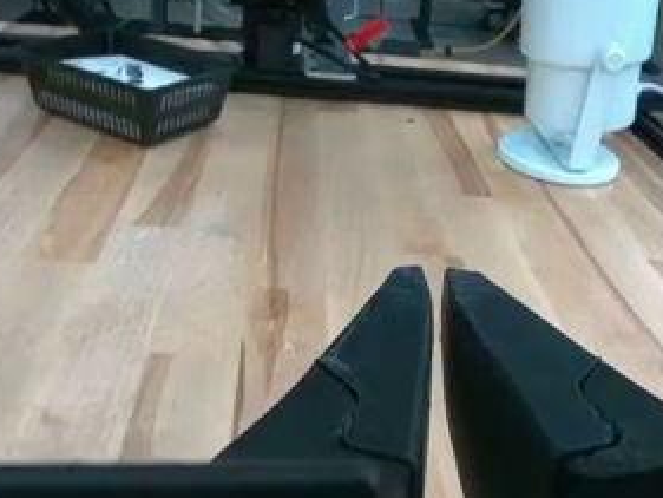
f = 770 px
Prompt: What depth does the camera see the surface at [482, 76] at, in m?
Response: 0.801 metres

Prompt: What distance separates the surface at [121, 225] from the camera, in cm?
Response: 49.2 centimetres

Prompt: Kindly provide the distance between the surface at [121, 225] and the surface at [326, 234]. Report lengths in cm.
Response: 12.9 centimetres

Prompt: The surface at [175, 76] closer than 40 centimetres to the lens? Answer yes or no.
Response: No

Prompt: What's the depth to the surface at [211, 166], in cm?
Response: 58.0 centimetres

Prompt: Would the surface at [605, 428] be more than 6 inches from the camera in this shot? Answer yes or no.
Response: No

